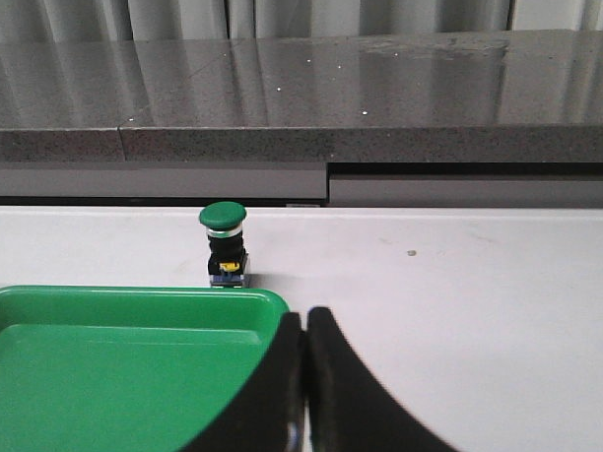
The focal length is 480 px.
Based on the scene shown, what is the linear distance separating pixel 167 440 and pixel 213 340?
0.291 ft

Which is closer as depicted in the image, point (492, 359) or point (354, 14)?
point (492, 359)

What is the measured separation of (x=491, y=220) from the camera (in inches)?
20.26

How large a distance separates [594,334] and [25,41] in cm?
116.5

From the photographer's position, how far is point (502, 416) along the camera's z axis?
30.7cm

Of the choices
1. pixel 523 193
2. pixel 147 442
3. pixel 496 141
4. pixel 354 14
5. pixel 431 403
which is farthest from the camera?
pixel 354 14

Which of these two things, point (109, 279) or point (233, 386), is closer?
point (233, 386)

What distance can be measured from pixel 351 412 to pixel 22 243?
21.04 inches

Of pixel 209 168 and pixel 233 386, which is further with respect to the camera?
pixel 209 168

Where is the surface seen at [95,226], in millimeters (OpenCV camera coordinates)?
(-229, 0, 542)

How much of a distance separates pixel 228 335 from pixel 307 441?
29.7 centimetres

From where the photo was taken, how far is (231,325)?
1.253ft

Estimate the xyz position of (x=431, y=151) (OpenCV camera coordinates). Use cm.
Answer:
(13.4, -7.7, 50.0)

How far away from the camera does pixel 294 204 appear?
0.569 metres

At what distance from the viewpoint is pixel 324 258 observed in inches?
18.34

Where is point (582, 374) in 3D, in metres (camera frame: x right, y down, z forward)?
(0.189, 0.100, 0.332)

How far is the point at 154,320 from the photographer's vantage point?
1.269 feet

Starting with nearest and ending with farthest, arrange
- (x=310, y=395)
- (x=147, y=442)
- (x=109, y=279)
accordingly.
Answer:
(x=310, y=395), (x=147, y=442), (x=109, y=279)

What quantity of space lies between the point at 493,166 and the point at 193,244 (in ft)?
1.074

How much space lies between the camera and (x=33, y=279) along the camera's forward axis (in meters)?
0.458

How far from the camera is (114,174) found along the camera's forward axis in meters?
0.566

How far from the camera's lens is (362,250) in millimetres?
475

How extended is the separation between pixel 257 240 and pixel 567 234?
0.308 meters
